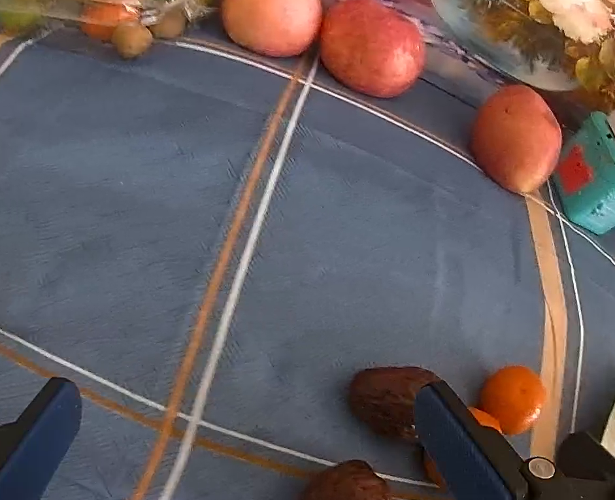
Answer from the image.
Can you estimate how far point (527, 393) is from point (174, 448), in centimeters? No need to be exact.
approx 16 cm

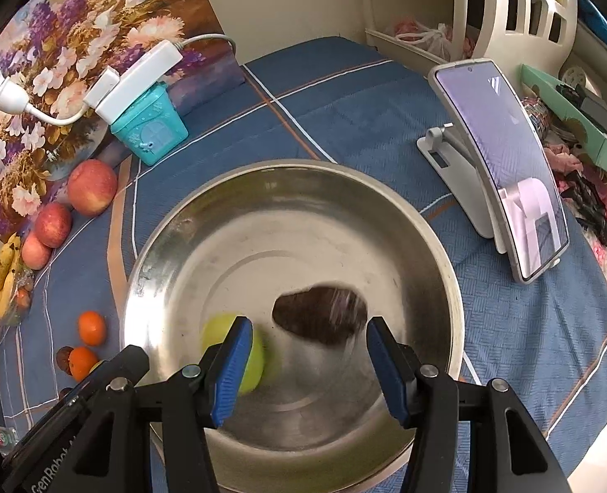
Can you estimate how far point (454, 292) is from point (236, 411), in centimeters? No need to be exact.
approx 15 cm

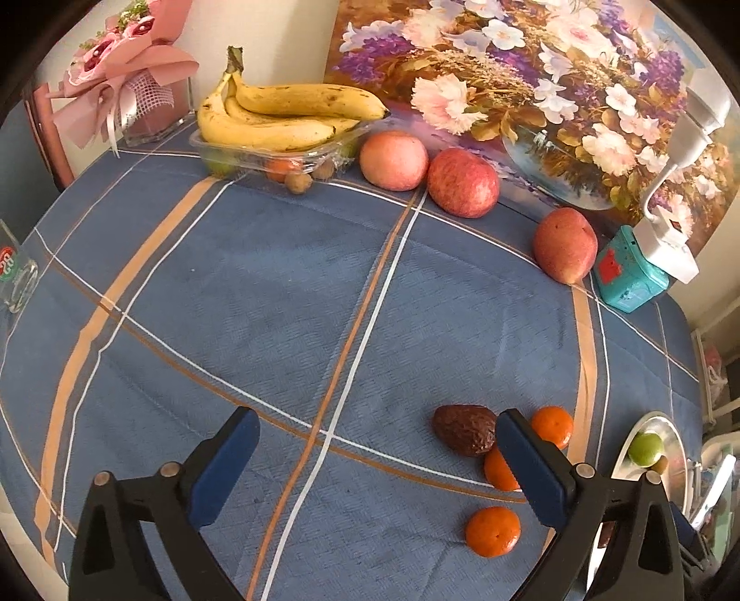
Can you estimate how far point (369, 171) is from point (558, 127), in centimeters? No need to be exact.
approx 22 cm

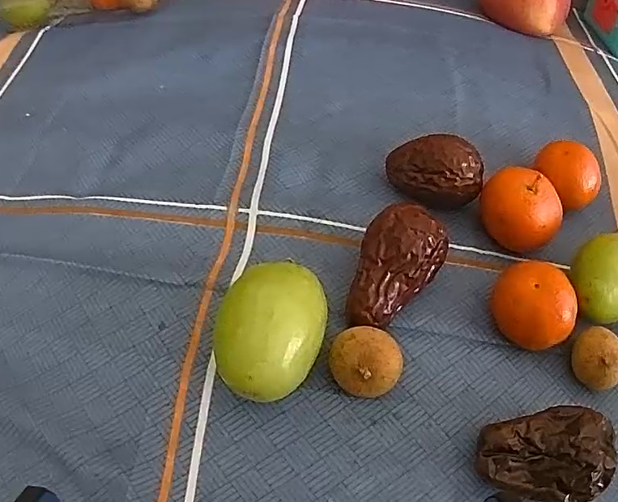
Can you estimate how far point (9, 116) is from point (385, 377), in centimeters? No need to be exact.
approx 27 cm

